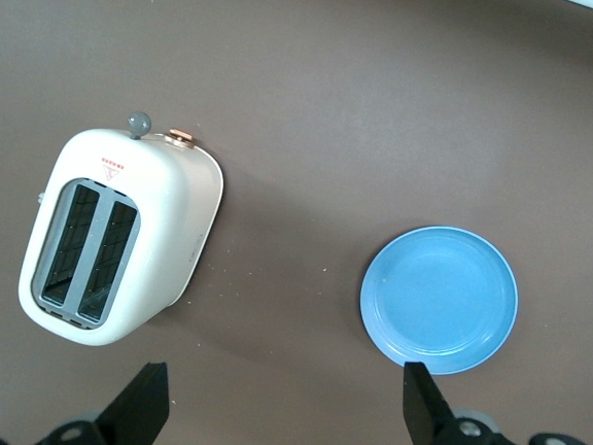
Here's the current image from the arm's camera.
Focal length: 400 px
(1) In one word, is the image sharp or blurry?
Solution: Sharp
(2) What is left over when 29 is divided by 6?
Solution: The remainder is 5.
(3) How distant is the white toaster at (119, 236) from the blue plate at (439, 299)? In cm, please.
Solution: 40.1 cm
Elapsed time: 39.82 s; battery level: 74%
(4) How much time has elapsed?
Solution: 39.82 s
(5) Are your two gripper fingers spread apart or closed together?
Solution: Spread apart
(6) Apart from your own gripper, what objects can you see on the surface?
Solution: A white toaster and a blue plate
